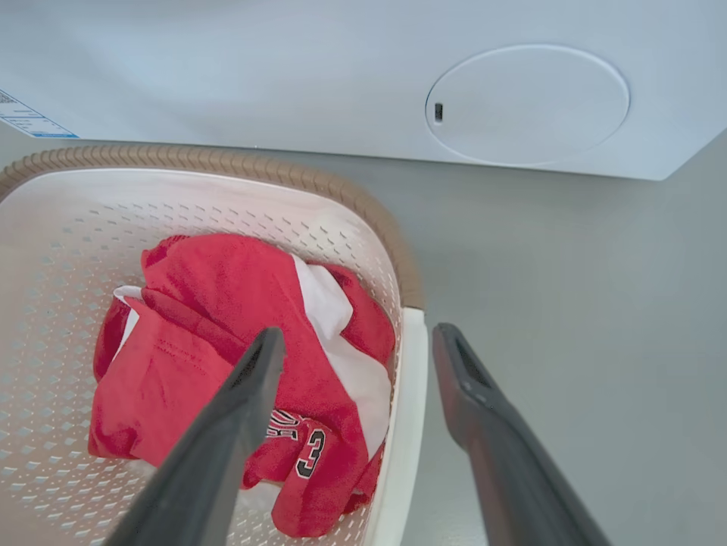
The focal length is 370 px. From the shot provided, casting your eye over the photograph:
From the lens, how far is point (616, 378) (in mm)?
278

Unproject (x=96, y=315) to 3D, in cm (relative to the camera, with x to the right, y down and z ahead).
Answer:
(-21.4, 3.5, 28.7)

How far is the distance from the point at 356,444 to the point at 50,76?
32.9cm

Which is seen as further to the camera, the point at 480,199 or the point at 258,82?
the point at 480,199

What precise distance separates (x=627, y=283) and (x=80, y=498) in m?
0.44

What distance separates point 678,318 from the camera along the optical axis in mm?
277

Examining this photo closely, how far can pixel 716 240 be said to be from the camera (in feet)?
0.92

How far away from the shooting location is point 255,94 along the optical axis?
0.23 metres

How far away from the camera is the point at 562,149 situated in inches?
9.05

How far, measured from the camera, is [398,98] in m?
0.21

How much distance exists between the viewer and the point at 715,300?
0.897 ft

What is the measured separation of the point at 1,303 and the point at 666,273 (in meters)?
0.48

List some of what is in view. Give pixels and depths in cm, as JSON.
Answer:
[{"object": "washing machine", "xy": [291, 69], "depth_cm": 19.9}, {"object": "round cover", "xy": [526, 104], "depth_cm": 19.4}]

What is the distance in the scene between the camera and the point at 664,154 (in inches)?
8.56

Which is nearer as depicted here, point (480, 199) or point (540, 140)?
point (540, 140)

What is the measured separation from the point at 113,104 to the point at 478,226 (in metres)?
0.31

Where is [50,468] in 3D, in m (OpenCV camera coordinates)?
(-0.230, 0.144, 0.257)
